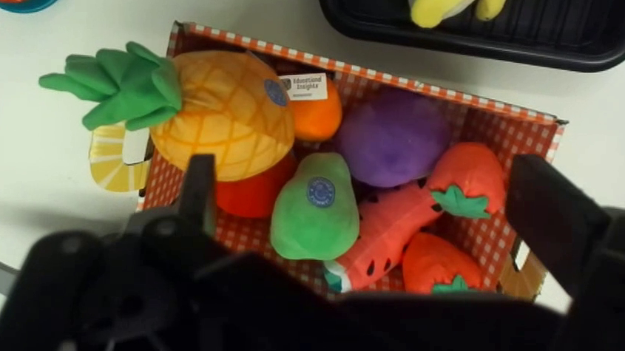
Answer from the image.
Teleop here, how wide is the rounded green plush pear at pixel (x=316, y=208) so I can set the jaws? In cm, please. 5.8cm
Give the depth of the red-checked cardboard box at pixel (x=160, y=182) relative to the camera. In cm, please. 41.4cm
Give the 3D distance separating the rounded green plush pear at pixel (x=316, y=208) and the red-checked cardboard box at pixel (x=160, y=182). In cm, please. 12.3cm
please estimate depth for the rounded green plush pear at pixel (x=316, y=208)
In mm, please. 369mm
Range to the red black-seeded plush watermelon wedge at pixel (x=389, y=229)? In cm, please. 41.0cm
